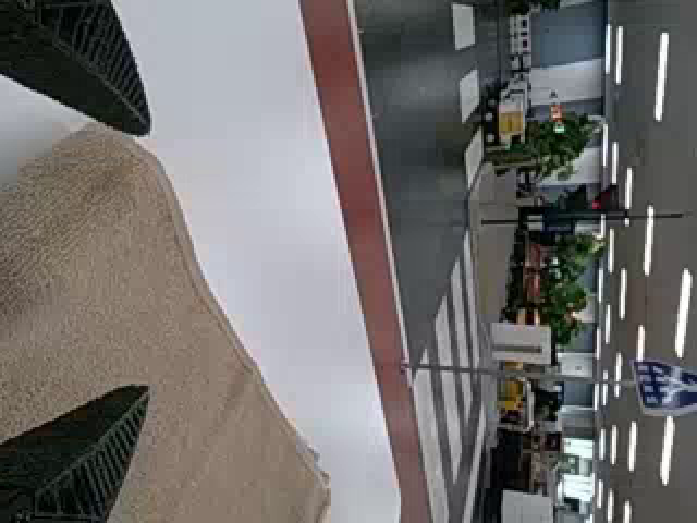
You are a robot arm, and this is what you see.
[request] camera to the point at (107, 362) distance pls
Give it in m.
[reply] 0.25 m
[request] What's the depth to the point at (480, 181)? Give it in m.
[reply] 7.30 m
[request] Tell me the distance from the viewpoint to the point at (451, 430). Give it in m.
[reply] 5.27 m
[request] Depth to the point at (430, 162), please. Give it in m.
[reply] 4.65 m
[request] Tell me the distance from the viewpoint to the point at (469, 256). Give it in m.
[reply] 6.44 m
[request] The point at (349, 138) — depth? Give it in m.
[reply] 2.73 m
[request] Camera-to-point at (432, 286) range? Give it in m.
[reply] 4.59 m
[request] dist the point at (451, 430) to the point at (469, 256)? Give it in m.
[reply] 2.33 m
